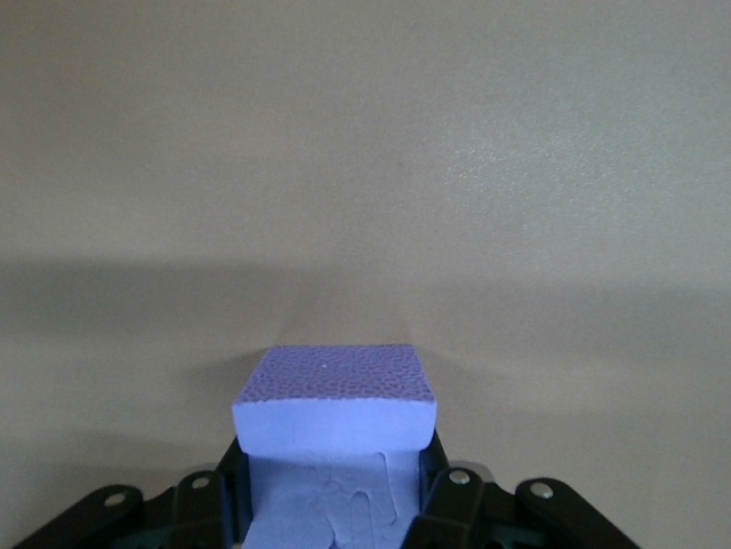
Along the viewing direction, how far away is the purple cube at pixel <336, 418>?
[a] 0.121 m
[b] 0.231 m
a
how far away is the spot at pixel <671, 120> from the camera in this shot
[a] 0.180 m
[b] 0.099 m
a
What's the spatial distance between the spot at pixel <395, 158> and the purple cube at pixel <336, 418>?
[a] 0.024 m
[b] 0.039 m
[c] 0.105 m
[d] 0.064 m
c
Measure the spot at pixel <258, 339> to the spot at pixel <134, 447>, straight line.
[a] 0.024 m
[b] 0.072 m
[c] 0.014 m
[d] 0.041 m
b
